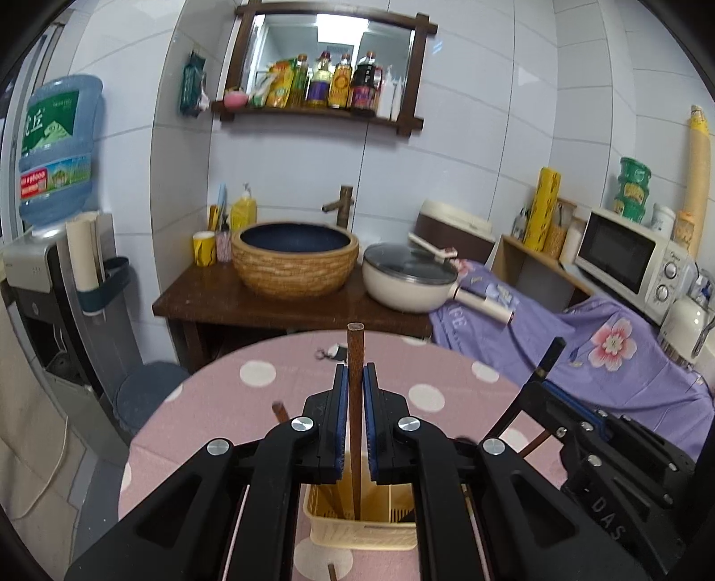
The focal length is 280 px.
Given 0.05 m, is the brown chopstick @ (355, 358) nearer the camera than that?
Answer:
nope
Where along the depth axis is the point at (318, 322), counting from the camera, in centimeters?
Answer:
67.9 cm
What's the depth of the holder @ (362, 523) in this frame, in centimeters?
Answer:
15.8 cm
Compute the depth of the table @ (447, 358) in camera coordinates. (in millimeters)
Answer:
608 mm
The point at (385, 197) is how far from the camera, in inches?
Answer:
39.9 in
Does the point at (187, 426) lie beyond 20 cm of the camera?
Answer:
yep
